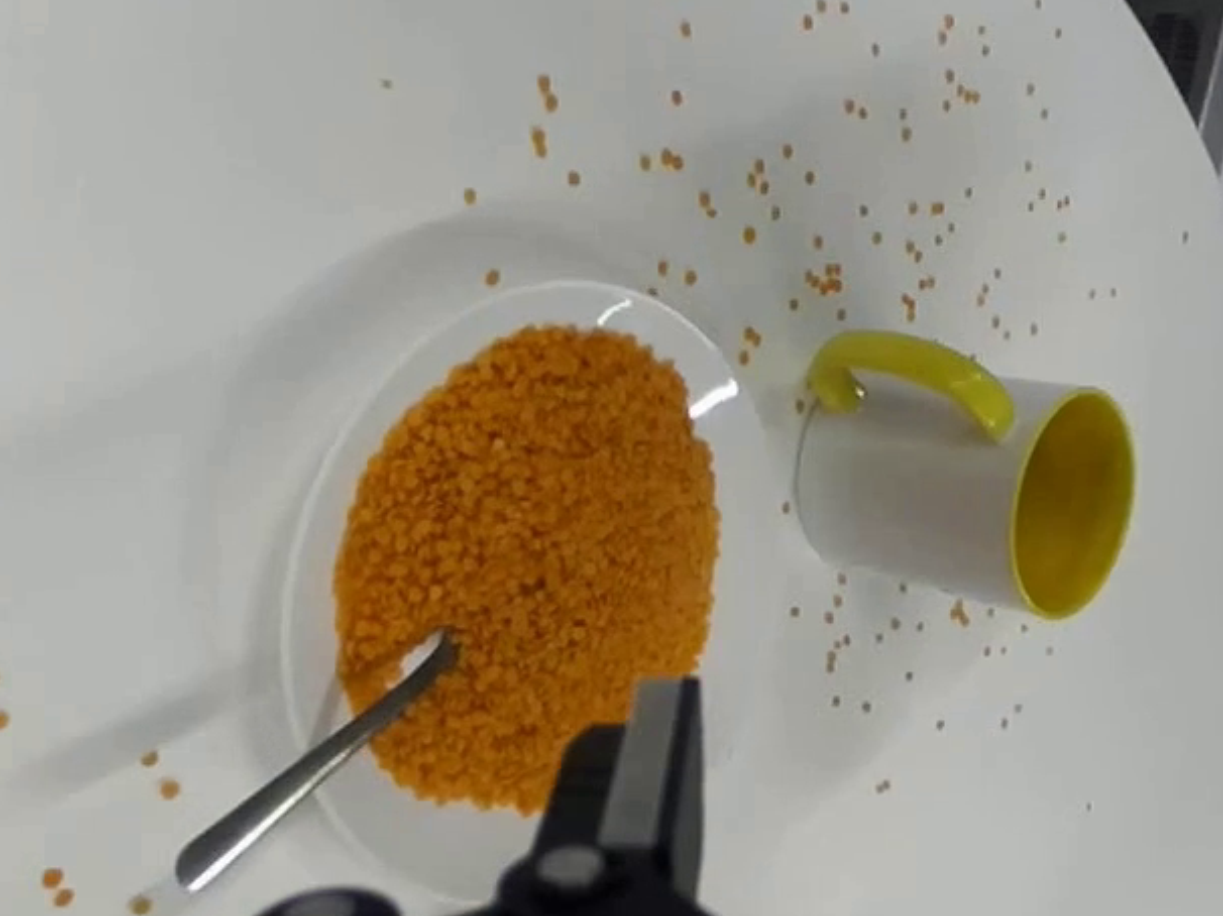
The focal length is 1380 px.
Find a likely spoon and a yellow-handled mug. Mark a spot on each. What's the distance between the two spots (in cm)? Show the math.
Likely spoon: pixel (231, 834), depth ≈ 34.2 cm
Yellow-handled mug: pixel (967, 465), depth ≈ 45.6 cm
Offset across the image ≈ 22.0 cm
Depth offset = 45.6 - 34.2 = 11.4 cm
Distance = √(offset across the image² + depth offset²) = √(22.0² + 11.4²) = 24.8 cm
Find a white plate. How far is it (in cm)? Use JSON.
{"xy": [447, 848], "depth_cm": 40.0}
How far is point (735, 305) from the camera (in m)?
0.468
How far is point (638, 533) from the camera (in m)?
0.416
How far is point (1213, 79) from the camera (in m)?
1.741
